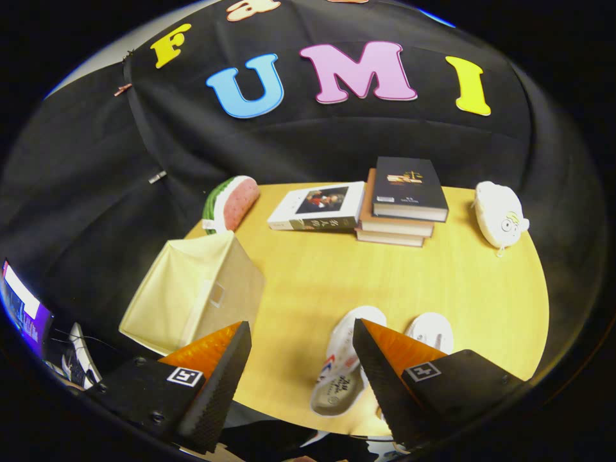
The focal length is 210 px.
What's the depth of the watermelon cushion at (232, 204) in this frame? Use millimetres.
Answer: 656
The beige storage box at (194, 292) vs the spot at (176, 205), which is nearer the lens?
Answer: beige storage box at (194, 292)
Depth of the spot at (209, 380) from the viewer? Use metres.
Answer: 0.060
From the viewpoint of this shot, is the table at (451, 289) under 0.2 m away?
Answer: No
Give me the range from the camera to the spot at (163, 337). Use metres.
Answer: 0.334
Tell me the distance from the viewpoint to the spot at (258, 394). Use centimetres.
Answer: 25.5
